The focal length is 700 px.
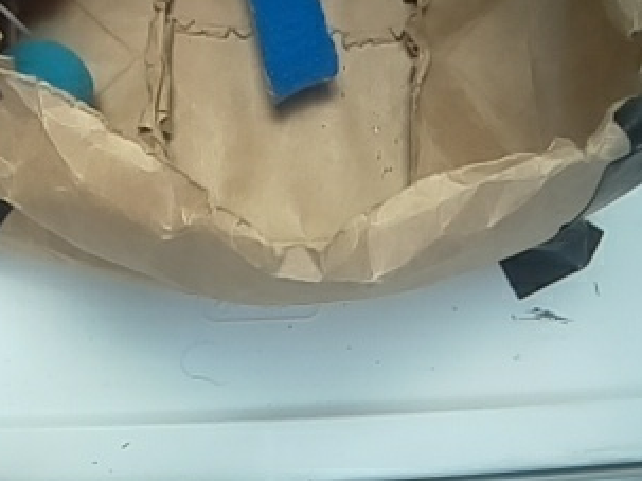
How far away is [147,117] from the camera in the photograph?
0.286 meters

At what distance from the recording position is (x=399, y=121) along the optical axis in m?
0.309

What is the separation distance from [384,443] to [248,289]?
136 mm

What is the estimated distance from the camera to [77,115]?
0.519 feet

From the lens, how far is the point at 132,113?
0.941 ft

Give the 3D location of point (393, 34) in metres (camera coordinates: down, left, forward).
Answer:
(-0.087, -0.030, 0.315)

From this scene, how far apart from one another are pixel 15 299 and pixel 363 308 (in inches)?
5.62

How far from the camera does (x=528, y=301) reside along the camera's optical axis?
1.006 feet

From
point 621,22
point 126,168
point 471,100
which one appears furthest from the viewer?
point 471,100

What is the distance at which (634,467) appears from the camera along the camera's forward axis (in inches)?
11.98

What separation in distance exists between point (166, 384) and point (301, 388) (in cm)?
5.5

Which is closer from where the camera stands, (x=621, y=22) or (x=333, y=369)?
(x=621, y=22)

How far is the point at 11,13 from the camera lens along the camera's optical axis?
0.256 m

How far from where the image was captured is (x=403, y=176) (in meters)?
0.305

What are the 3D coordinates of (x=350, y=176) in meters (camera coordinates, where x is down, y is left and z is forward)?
(-0.026, -0.012, 0.301)

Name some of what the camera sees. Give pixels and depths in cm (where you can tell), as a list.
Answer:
- white lid (278,373): 28.3 cm
- ball (56,68)
- sponge (289,9): 29.1 cm

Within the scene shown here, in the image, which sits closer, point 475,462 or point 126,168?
point 126,168

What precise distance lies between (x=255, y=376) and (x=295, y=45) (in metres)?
0.133
